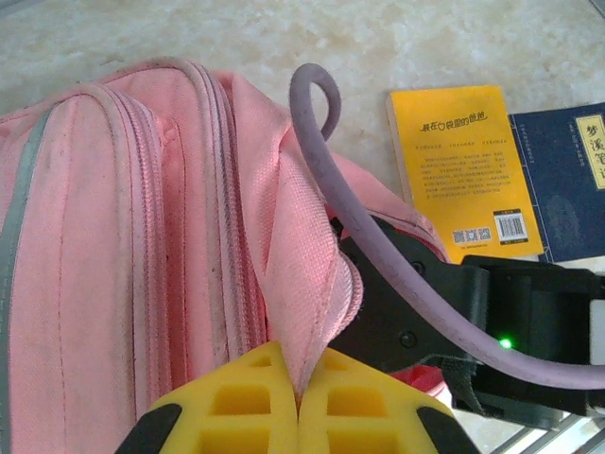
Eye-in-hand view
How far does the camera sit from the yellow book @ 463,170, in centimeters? 42.1cm
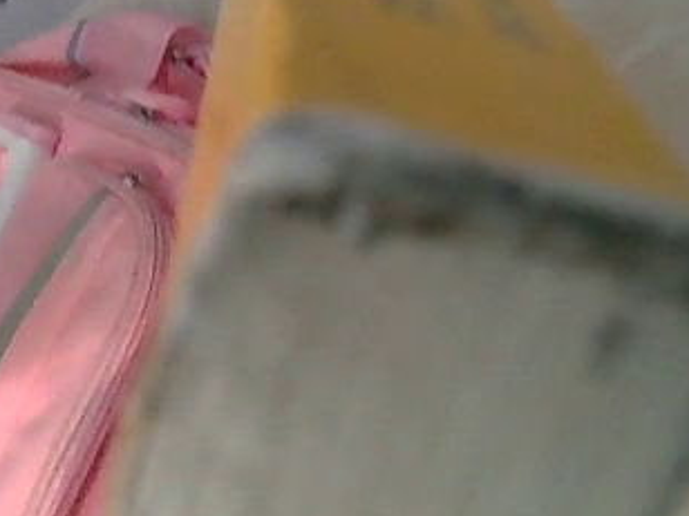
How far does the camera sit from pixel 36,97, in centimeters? 47.4cm
